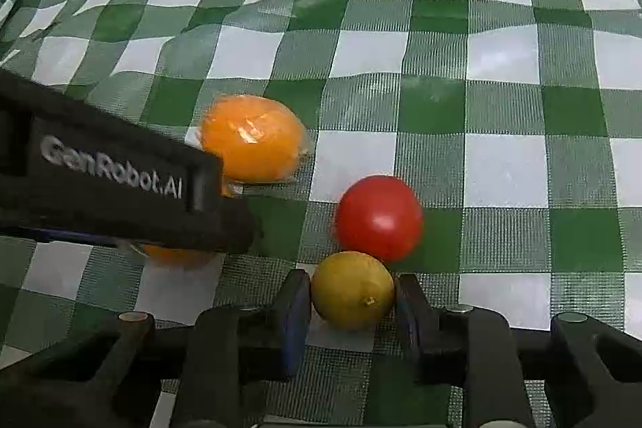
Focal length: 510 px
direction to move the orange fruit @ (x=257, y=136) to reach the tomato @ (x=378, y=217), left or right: right
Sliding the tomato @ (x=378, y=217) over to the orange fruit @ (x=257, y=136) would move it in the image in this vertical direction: up.
